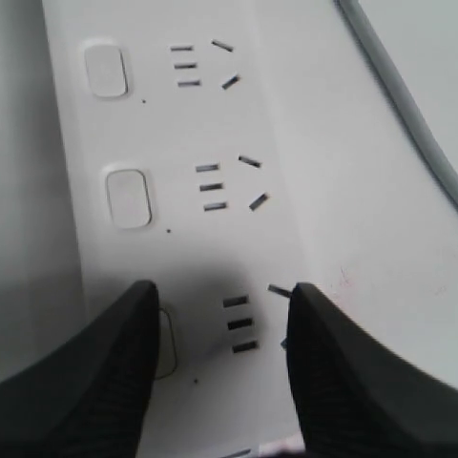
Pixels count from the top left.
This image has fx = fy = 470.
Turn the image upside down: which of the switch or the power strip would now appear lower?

the power strip

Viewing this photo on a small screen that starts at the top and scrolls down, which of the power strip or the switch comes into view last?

the switch

